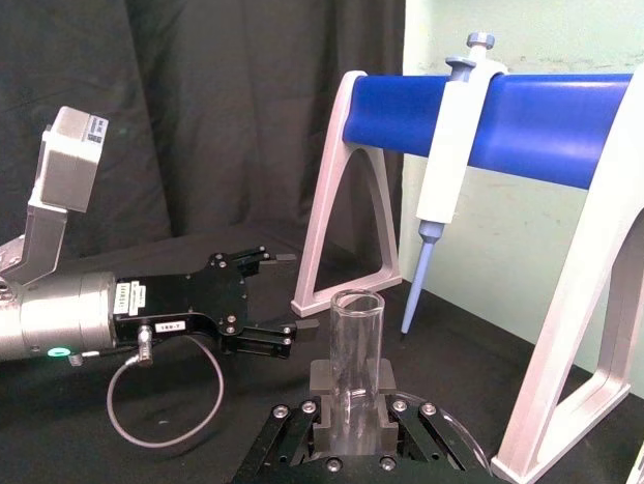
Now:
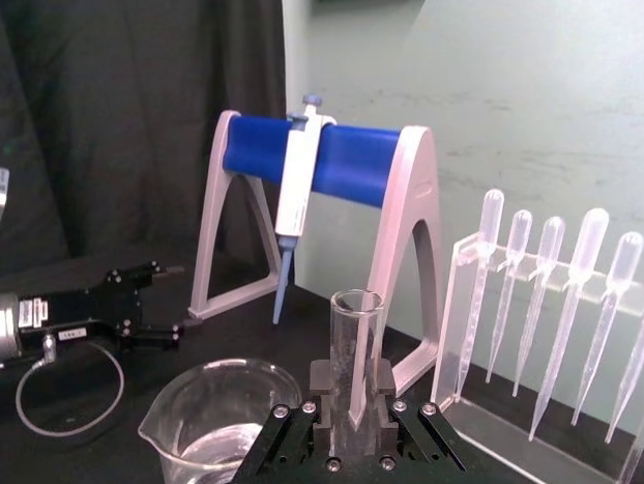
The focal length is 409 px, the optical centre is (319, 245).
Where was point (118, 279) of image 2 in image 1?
[222, 264]
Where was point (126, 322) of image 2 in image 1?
[231, 318]
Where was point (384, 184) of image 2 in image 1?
[595, 153]
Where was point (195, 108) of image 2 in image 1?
[304, 81]
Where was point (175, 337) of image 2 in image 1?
[287, 341]
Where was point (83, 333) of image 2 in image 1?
[182, 326]
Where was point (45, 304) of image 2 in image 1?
[142, 288]
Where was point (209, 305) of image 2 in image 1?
[315, 299]
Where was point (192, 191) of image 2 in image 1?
[295, 172]
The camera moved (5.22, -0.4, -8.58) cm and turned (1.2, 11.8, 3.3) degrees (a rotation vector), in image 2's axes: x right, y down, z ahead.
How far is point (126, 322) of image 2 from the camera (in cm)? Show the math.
In image 1: (231, 318)
Lens distortion: small
Without the rotation = (231, 318) rotated by (-1.2, -11.8, -3.3) degrees = (142, 340)
Disparity in y = 340 - 322 = 18 px
Pixels from centre = 340 - 245 = 95 px
Depth = (focal length * move down - pixels from centre * move ahead) / disparity = (409 * (-0.4) - 95 * (-8.58)) / 18 = (-163.6 - (-815.1)) / 18 = 651.5 / 18 = 36.2 cm
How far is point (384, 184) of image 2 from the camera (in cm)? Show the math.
In image 1: (595, 153)
Lens distortion: small
Without the rotation = (595, 153) rotated by (-1.2, -11.8, -3.3) degrees = (480, 159)
Disparity in x = 480 - 384 = 96 px
Pixels from centre = 480 - 319 = 161 px
Depth = (focal length * move right - pixels from centre * move ahead) / disparity = (409 * 5.22 - 161 * (-8.58)) / 96 = (2134.98 - (-1381.38)) / 96 = 3516.36 / 96 = 36.6 cm
